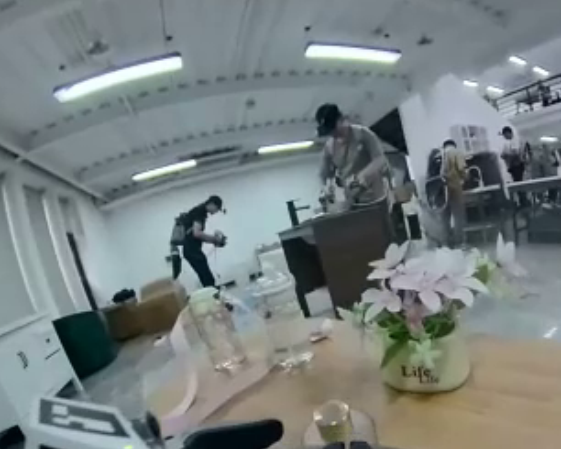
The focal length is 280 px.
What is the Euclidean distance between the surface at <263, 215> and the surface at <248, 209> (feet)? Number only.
0.9

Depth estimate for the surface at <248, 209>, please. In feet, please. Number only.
17.1

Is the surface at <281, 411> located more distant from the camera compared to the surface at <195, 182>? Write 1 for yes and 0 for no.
0

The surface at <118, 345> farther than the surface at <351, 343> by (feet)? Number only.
9.9

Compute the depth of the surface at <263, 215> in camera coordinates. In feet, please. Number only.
17.1

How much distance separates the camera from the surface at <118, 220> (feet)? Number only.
16.9

